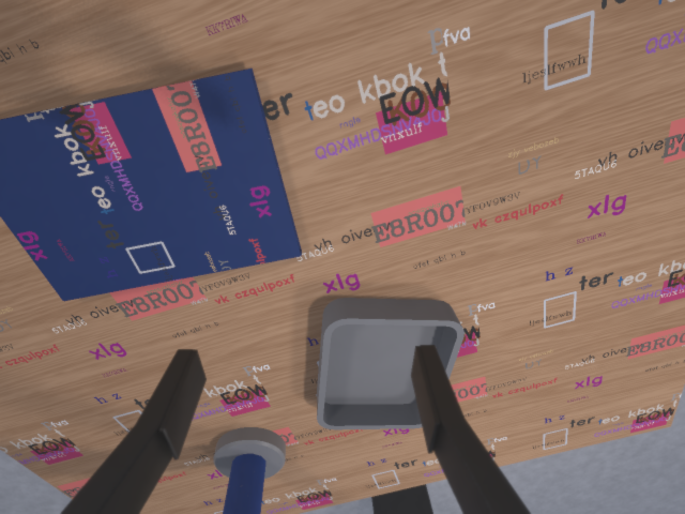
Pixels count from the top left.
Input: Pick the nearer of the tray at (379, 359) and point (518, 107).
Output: point (518, 107)
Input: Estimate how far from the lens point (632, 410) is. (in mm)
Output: roughly 492 mm
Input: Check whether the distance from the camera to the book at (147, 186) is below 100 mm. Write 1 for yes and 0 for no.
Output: 0
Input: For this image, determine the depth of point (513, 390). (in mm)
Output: roughly 450 mm
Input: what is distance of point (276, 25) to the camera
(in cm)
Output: roughly 23.6 cm
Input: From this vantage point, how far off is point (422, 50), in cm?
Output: roughly 25.0 cm
